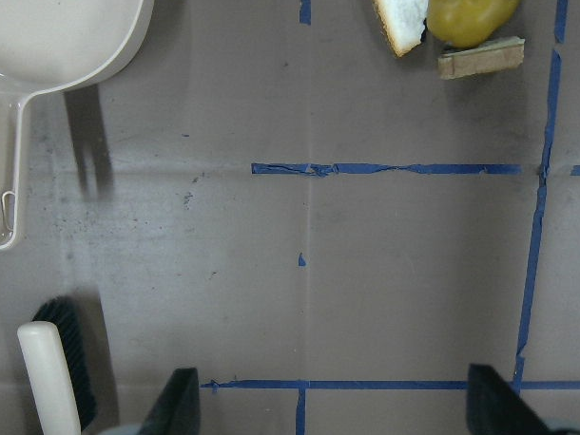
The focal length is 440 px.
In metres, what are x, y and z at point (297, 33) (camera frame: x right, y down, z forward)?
(0.007, -0.172, 0.412)

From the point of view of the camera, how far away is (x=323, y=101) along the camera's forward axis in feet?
1.392

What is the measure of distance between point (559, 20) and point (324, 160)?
0.252 meters

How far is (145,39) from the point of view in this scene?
41.8 centimetres

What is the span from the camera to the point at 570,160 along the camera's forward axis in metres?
0.430

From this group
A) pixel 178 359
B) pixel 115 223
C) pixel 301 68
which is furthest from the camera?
pixel 178 359

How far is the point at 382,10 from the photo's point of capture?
39.0 centimetres

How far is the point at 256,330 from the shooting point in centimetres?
47.7

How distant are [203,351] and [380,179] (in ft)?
0.871

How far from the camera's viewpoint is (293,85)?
1.385 ft

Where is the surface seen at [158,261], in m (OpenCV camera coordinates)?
(-0.137, 0.046, 0.463)

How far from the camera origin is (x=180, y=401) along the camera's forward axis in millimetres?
124

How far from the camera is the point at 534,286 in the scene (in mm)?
458

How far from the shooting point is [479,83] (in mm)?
417

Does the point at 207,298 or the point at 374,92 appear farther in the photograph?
the point at 207,298

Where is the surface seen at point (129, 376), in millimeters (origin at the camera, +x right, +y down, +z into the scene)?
(-178, 177, 493)

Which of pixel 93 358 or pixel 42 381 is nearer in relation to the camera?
pixel 42 381

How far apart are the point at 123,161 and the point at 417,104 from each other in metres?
0.294

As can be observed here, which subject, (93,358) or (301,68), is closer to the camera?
(301,68)

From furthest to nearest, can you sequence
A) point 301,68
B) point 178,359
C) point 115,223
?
point 178,359 → point 115,223 → point 301,68

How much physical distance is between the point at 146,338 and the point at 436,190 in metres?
0.344

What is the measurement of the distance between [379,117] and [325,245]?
0.138 m

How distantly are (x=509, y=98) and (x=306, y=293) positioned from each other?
0.909 feet
